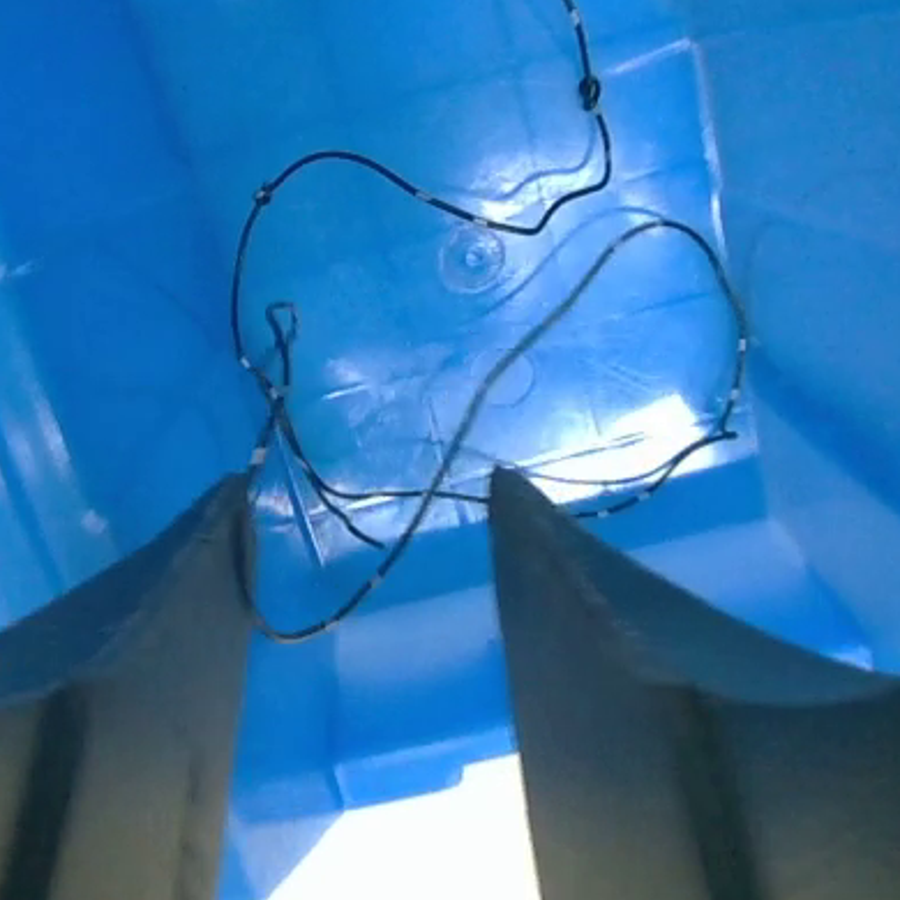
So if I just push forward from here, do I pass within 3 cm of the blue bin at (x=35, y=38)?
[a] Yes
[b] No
b
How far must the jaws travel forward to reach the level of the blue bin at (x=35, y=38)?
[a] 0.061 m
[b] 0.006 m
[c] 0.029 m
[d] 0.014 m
a
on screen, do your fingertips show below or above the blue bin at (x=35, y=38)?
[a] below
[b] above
a
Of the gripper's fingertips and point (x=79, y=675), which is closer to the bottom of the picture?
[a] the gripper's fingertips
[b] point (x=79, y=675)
b
